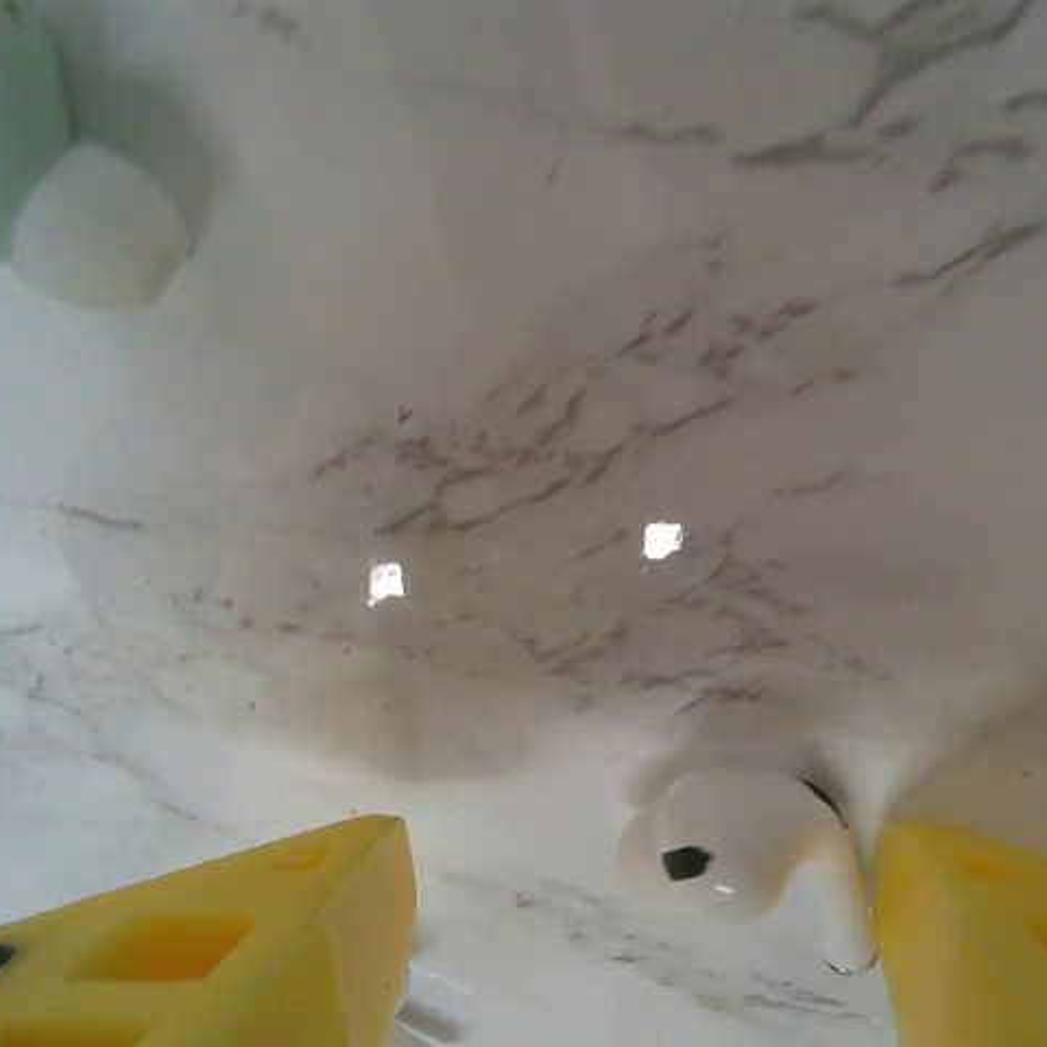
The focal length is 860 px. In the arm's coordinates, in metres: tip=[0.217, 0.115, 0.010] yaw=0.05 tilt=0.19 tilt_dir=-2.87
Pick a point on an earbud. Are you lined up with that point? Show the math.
Earbud: pixel (725, 843)
Where the gripper would land: (651, 822)
Offset right in the image ≈ 0.008 m
Offset up in the image ≈ 0.009 m, ignoring height (the point only appears below the landing spot because of the viewpoint)
Image right, in the arm's axes = (cos(yaw), sin(yaw)) = (cos(0.05), sin(0.05)) = (0.999, 0.050)
Image up, in the arm's axes = (-sin(yaw), cos(yaw)) = (-0.050, 0.999)
Move = offset right × image right + offset up × image up = 0.008 × (0.999, 0.050) + 0.009 × (-0.050, 0.999) = (0.008, 0.009) m
New position = tip + move = (0.217, 0.115) + (0.008, 0.009) = (0.225, 0.124) m
Distance to move = √(0.008² + 0.009²) = 0.012 m
Lined up (within 0.02 m)? 0.012 < 0.02, so yes
